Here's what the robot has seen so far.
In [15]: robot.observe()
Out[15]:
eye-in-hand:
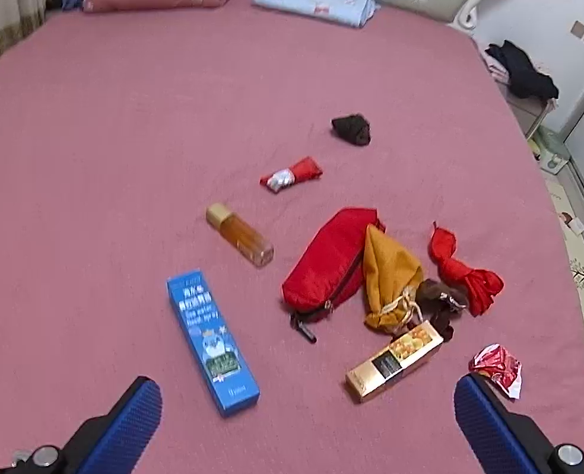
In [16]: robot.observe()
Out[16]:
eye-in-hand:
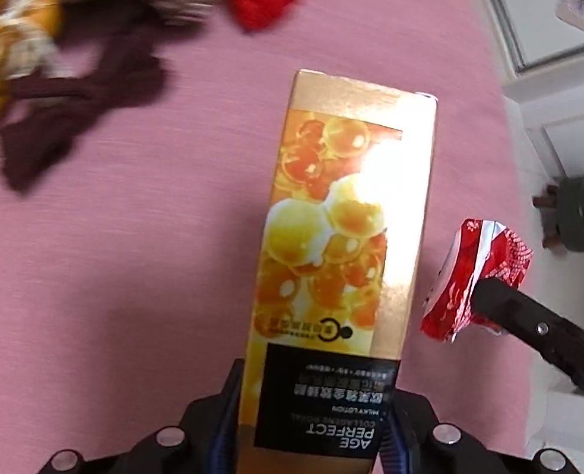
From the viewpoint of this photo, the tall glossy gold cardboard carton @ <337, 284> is 7.8 cm away.
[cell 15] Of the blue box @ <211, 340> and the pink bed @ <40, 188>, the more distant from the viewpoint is the pink bed.
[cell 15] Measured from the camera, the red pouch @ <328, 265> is 46.8 cm away.
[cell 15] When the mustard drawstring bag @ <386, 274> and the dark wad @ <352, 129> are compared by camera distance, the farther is the dark wad.
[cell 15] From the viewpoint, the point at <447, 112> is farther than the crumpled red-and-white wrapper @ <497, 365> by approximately 46.5 cm.
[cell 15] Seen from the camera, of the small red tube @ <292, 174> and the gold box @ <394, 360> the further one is the small red tube.
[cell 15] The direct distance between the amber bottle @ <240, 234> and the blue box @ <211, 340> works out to 17.8 cm.
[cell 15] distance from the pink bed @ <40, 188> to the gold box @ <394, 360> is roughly 64.9 cm
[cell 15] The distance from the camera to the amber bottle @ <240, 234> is 51.9 cm.
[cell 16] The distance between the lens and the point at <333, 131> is 8.0 cm.
